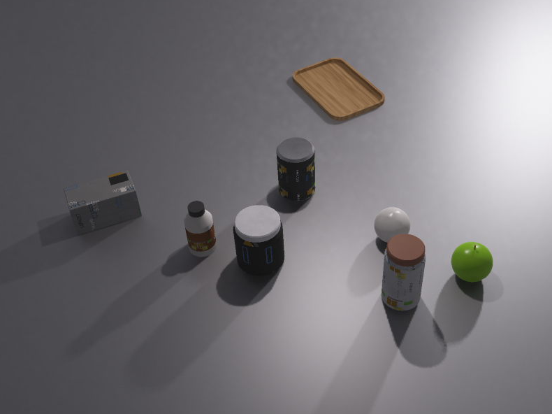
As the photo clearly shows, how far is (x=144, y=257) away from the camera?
1365 mm

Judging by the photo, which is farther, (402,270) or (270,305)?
(270,305)

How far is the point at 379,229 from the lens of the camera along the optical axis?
4.352 feet

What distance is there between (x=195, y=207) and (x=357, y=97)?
0.569 meters

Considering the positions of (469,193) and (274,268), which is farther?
(469,193)

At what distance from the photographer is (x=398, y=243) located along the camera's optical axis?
3.878 ft

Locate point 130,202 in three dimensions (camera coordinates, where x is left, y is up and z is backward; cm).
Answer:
(28.3, 0.9, -141.1)

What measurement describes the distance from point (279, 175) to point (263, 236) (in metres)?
0.216

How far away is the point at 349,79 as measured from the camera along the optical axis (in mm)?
1739

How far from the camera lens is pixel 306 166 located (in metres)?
1.392

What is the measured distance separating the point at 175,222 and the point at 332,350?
42.5 cm

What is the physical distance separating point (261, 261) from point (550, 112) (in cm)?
78.1

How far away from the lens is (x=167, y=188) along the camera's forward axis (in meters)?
1.500

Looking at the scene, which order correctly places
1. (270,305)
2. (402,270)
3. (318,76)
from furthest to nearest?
(318,76) → (270,305) → (402,270)

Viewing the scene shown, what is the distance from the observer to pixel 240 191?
4.864 ft

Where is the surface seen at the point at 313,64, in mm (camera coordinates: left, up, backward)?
(-92, 348, -1777)

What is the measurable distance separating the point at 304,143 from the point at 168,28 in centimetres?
74.0

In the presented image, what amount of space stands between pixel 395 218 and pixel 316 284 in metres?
0.188

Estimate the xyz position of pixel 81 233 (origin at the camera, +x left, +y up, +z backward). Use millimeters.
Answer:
(380, -53, -1416)

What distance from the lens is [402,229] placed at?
1318mm

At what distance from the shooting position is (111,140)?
1.622 meters

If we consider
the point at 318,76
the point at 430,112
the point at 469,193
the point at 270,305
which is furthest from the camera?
the point at 318,76

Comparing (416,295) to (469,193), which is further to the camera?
(469,193)
